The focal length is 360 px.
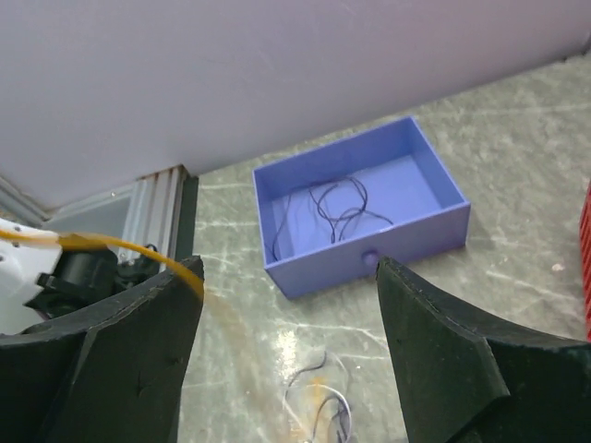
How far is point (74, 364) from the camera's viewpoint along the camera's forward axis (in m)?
0.066

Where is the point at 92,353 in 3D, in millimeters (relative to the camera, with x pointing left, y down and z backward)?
(42, 27, -71)

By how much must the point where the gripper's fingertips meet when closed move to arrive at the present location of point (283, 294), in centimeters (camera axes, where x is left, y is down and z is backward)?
(1.7, 7.2, -28.8)

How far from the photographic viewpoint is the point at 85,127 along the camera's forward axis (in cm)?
58.8

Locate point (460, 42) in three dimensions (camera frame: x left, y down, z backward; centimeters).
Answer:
(-24.4, -27.3, -55.6)

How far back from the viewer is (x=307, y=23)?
0.508 meters

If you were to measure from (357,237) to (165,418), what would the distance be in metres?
0.292

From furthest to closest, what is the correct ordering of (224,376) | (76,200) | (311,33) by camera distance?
(76,200) > (311,33) > (224,376)

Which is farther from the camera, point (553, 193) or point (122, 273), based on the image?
point (122, 273)

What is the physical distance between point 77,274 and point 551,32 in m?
0.743

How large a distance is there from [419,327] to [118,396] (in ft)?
0.245

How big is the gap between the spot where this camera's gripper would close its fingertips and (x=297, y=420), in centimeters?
27.8

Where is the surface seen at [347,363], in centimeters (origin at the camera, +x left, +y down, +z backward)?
(-4.7, 15.1, -38.0)

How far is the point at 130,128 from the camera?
600mm

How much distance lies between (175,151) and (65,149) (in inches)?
7.18

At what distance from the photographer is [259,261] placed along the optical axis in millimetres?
493

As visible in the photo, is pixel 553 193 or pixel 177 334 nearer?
pixel 177 334

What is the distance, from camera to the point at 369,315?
404 mm

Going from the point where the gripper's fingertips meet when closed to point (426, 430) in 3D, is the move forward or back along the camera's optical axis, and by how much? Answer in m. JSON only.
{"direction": "back", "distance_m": 0.059}

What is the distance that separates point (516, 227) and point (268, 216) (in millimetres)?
301

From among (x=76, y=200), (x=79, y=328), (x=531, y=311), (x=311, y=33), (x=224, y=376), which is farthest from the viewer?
(x=76, y=200)

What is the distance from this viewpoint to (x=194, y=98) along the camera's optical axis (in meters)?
0.573

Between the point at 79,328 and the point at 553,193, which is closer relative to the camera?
the point at 79,328

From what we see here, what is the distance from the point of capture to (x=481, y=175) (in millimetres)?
475

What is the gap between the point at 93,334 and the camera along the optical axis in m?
0.072

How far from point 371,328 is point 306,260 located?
0.103 m

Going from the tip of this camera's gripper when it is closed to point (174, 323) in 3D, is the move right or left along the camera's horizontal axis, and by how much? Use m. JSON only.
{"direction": "left", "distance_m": 0.035}
